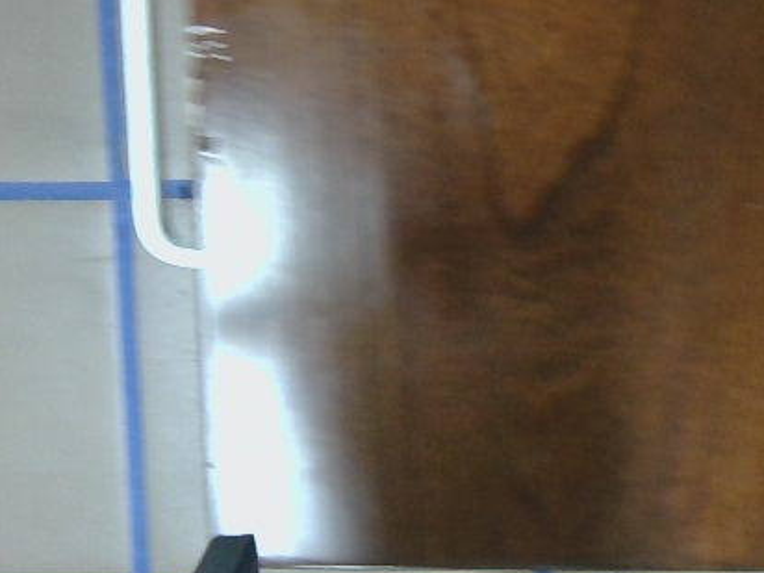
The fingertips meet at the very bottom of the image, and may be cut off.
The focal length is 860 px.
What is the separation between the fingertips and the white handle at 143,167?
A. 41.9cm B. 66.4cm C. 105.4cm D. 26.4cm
D
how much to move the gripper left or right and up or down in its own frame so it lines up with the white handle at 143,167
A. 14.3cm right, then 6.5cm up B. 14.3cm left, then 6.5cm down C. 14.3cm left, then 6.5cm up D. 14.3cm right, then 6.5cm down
C
